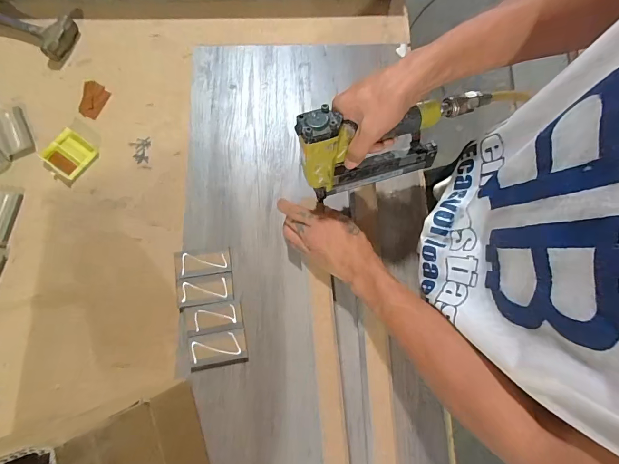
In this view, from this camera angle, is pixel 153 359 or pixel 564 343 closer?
pixel 564 343

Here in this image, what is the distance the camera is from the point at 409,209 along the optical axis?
529 millimetres

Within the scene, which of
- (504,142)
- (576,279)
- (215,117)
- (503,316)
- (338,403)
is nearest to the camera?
(576,279)

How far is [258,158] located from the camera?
0.548 m

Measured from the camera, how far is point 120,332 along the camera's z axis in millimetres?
484

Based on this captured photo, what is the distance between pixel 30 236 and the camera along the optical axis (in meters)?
0.527

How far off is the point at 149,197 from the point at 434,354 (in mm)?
459

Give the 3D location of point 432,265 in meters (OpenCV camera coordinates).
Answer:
(0.151, 0.042, 0.417)

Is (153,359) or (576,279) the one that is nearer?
(576,279)

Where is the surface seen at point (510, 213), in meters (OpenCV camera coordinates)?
(0.180, -0.017, 0.306)

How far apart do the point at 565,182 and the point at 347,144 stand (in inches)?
8.44

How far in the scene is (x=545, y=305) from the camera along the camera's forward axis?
0.256 meters

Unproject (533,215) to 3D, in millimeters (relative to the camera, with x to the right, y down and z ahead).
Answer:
(179, -13, 273)

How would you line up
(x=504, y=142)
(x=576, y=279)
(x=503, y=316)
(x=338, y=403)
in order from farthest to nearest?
(x=338, y=403), (x=504, y=142), (x=503, y=316), (x=576, y=279)

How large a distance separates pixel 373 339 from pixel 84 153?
20.98 inches

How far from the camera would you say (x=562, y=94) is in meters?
0.299

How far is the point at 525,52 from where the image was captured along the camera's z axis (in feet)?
1.115

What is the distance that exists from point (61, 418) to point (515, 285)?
538mm

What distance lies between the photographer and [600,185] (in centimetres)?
21.2

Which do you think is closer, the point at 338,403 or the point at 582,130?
the point at 582,130

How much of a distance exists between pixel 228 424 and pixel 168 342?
5.44 inches

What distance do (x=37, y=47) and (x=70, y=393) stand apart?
0.580m

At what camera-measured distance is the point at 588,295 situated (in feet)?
0.710
